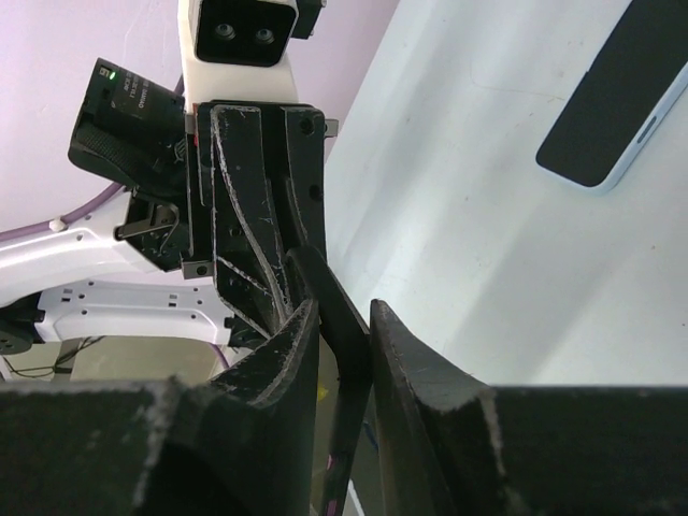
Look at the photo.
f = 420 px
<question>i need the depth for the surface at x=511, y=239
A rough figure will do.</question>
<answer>It's roughly 37 centimeters from the lens.</answer>
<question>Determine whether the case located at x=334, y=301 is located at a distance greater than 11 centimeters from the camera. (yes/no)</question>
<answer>Yes</answer>
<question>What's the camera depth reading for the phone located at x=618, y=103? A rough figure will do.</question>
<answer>The phone located at x=618, y=103 sits about 30 centimeters away.</answer>
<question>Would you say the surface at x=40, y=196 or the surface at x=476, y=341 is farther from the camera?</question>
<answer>The surface at x=40, y=196 is deeper.</answer>
